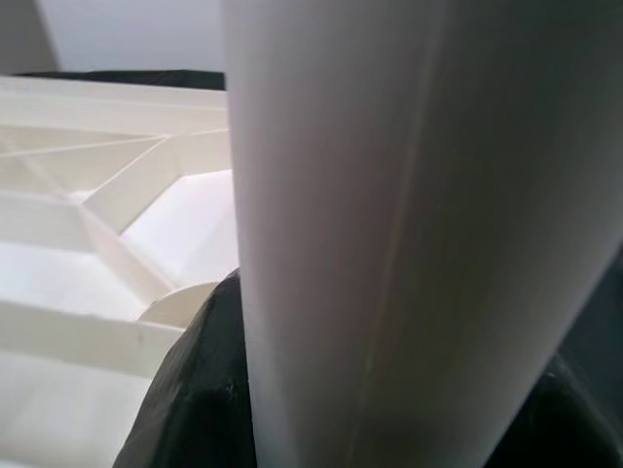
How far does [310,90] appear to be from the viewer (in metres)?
0.042

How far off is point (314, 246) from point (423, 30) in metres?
0.027

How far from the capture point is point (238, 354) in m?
0.061

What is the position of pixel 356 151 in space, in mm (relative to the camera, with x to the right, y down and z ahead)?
(5, -9, 43)

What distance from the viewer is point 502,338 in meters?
0.054

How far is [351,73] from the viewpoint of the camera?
0.041 metres

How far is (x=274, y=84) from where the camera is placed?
4.4cm

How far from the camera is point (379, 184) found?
44 mm

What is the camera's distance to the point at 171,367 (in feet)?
0.200

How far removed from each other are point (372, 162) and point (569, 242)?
1.08 inches

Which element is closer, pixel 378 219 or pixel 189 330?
pixel 378 219

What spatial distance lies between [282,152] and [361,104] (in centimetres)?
1.1

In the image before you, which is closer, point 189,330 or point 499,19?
point 499,19

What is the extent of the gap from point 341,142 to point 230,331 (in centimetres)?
3.7

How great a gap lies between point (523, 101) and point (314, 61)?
0.071 feet

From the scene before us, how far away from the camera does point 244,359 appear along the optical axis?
6.1cm

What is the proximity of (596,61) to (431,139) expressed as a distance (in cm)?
1.7

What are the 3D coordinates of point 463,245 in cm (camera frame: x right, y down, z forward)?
(1.8, 0.2, 4.6)

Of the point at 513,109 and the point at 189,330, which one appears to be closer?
the point at 513,109

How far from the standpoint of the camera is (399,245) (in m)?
0.047

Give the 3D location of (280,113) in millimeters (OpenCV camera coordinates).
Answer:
(-3, -13, 45)
